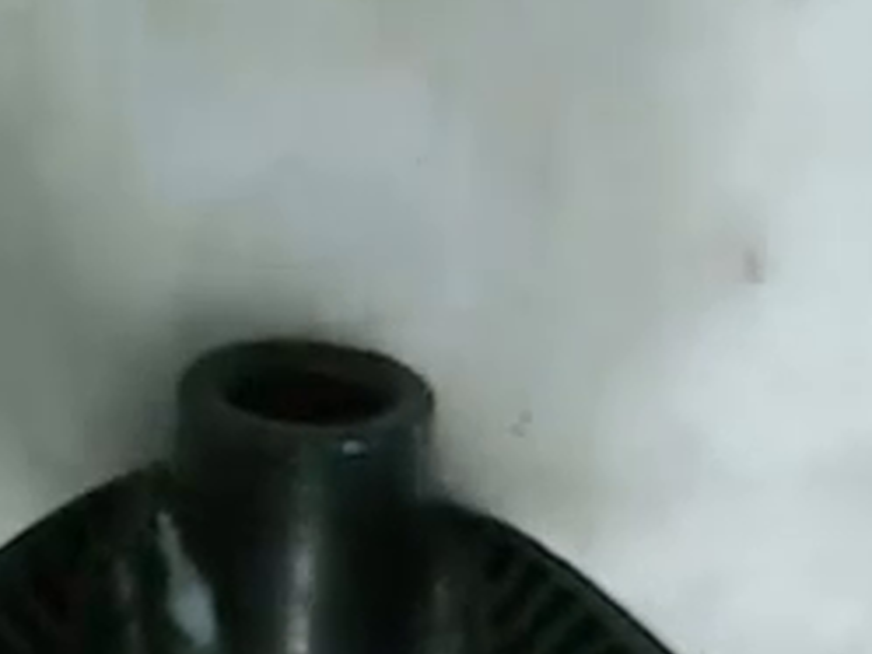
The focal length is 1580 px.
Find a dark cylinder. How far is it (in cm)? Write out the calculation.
Pixel: (288, 575)
Edges: (164, 595), (415, 614)
Size in the image = sqrt((415 - 164)^2 + (614 - 595)^2) = 252 px
Physical size ≈ 1.7 cm
Distance from the camera = focal length * physical size / size in the image = 1580 * 1.7 / 252 = 10.7 cm
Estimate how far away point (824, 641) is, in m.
0.11
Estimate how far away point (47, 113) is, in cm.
10.2
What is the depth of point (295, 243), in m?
0.10
